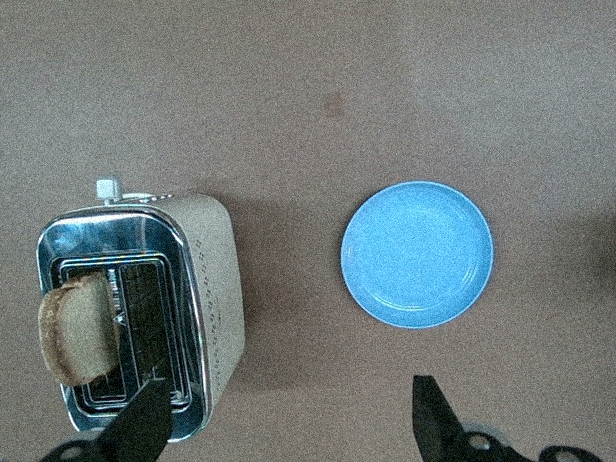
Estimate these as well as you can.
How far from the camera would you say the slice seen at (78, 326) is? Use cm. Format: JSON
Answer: {"estimate_cm": 37.7}
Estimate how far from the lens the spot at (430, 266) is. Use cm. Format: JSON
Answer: {"estimate_cm": 54.6}
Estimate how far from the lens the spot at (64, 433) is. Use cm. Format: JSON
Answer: {"estimate_cm": 63.2}
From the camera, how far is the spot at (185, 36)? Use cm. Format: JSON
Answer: {"estimate_cm": 52.5}
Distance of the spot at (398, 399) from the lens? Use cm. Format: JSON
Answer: {"estimate_cm": 59.1}
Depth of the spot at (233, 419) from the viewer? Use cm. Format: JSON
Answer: {"estimate_cm": 61.3}
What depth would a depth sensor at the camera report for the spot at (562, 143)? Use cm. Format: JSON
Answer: {"estimate_cm": 51.8}
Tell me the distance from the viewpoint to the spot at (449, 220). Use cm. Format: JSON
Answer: {"estimate_cm": 53.3}
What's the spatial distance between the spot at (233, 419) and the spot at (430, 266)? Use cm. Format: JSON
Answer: {"estimate_cm": 36.9}
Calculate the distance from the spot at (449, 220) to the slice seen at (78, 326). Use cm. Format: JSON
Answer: {"estimate_cm": 43.8}
